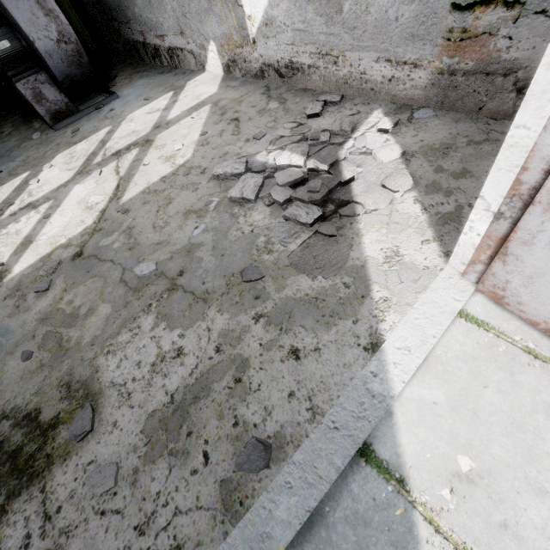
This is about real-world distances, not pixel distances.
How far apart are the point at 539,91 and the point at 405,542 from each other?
1.83 metres

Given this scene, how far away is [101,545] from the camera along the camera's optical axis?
1306mm

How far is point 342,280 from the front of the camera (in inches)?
74.2

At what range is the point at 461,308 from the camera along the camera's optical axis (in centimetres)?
170

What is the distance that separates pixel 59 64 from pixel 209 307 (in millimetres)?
5574

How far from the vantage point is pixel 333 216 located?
7.36ft

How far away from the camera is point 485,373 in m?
1.47

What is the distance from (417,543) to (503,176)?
162 centimetres

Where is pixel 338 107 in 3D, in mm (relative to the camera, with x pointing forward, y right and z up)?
(3305, 759, 2009)

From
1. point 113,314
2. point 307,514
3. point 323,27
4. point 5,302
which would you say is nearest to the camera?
point 307,514

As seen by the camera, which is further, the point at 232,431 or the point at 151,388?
the point at 151,388

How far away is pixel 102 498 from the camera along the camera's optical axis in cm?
142

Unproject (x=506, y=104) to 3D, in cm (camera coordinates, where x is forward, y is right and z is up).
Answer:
(244, 206, 152)

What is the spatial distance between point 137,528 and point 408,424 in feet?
4.66

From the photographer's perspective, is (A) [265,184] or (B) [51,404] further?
(A) [265,184]

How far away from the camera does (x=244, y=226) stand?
7.95ft

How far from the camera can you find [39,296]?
2.46m

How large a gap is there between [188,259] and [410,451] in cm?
197

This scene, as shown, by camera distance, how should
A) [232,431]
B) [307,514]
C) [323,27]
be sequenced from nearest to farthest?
[307,514]
[232,431]
[323,27]

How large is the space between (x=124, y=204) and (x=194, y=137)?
4.47ft

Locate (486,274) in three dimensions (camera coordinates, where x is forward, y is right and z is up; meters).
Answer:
(1.52, 1.17, 0.00)

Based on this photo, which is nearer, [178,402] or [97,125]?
[178,402]

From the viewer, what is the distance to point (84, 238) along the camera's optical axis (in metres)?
2.83
